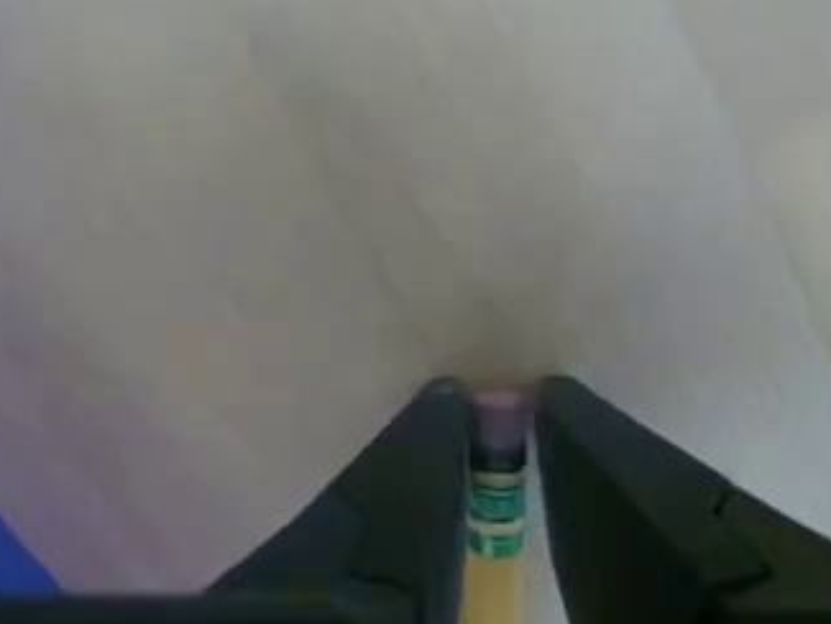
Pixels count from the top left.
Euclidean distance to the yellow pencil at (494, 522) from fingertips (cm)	2
